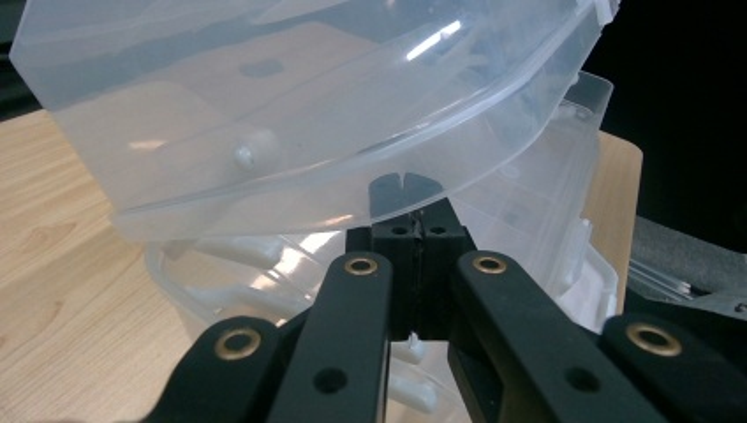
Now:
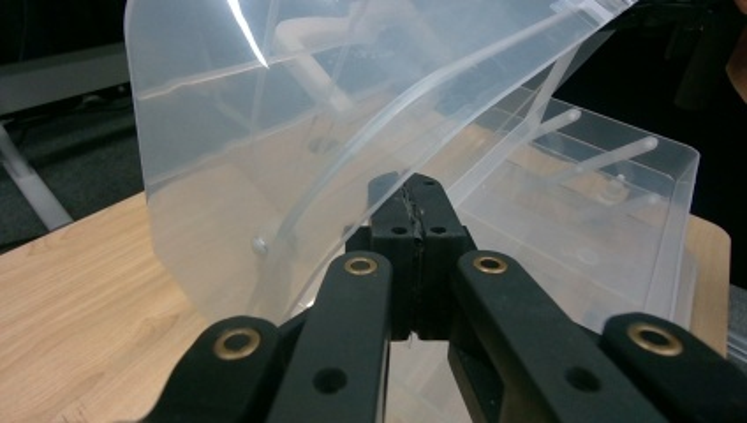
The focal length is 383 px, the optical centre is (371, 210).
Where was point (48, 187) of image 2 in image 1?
out of view
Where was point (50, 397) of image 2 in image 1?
out of view
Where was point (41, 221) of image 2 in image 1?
out of view
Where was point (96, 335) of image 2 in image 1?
out of view
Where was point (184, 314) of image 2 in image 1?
[83, 222]
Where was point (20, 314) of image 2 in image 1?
out of view
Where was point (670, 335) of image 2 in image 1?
on the gripper
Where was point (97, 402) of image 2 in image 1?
out of view
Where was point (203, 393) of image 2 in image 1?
on the gripper
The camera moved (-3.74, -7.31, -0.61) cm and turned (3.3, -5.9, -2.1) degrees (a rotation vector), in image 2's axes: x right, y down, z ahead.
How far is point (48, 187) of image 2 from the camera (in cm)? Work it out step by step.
In image 1: out of view, so can't triangulate
Depth ~ 136.2 cm
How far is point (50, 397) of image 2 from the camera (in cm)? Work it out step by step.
In image 1: out of view, so can't triangulate
Depth ~ 28.1 cm
